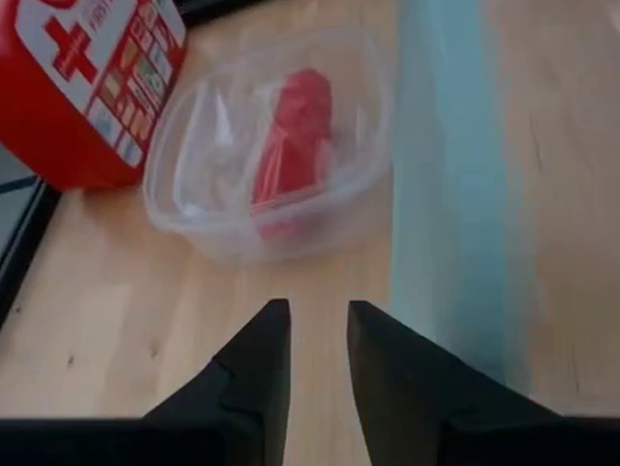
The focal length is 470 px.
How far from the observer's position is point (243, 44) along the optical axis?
1.600 feet

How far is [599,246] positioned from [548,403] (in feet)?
0.283

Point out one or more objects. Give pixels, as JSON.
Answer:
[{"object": "clear tub", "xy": [191, 180]}]

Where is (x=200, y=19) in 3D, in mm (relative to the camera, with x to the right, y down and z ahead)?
(-130, -251, 546)

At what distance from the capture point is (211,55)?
49.8 cm

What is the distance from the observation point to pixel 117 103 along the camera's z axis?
38.4 cm

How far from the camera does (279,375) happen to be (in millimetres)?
77

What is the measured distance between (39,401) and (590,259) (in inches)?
13.62

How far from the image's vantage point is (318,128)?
0.307 meters

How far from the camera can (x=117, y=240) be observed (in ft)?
1.227

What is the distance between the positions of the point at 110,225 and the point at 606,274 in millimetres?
351

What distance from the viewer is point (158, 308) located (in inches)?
12.52

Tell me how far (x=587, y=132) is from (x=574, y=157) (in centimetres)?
2.0

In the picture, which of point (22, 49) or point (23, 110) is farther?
point (23, 110)

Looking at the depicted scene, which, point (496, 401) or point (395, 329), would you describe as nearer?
point (496, 401)

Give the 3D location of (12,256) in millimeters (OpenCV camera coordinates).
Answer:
(-255, 20, 382)

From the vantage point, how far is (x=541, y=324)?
0.762ft
